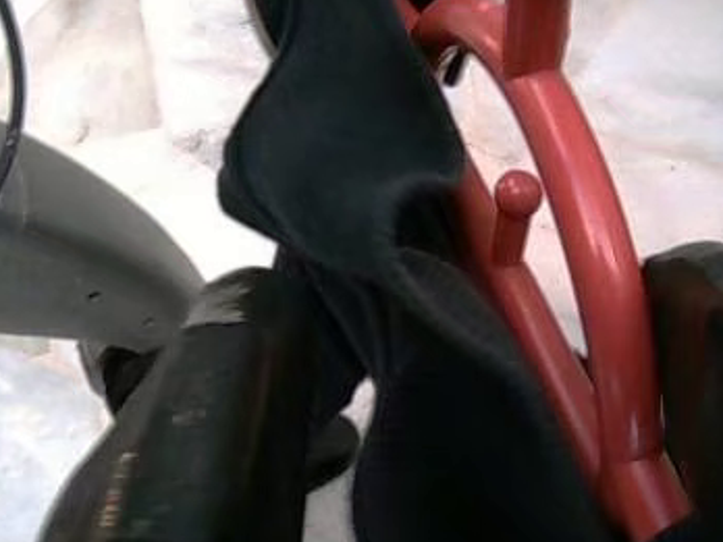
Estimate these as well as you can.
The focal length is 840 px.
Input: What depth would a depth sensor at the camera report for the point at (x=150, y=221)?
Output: 46.2 centimetres
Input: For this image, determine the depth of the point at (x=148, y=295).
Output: 44.5 centimetres
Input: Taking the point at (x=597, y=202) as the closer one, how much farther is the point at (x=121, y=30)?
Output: 113.0 centimetres
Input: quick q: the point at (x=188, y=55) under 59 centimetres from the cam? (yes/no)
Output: no
